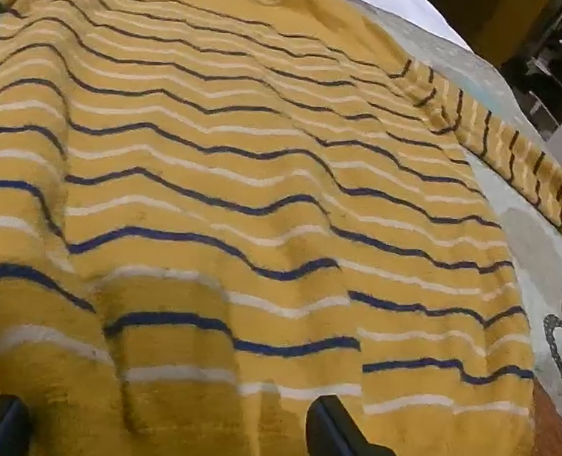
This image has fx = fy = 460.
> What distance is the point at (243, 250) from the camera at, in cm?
The point at (243, 250) sits about 19.9 centimeters away.
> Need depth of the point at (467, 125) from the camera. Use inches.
Somewhere near 17.7 inches.
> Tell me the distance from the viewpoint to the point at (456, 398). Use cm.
The point at (456, 398) sits about 18.7 centimeters away.
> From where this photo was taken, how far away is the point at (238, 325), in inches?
Its depth is about 6.7 inches.
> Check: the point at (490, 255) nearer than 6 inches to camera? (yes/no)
no
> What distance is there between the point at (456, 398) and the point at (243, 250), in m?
~0.119 meters
